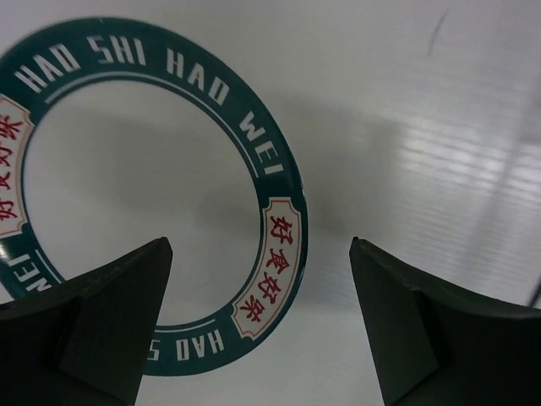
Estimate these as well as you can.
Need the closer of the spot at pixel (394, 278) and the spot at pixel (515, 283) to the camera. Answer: spot at pixel (394, 278)
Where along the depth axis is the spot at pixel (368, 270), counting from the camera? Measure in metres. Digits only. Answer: 0.121
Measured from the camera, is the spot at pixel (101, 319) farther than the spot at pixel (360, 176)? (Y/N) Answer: N
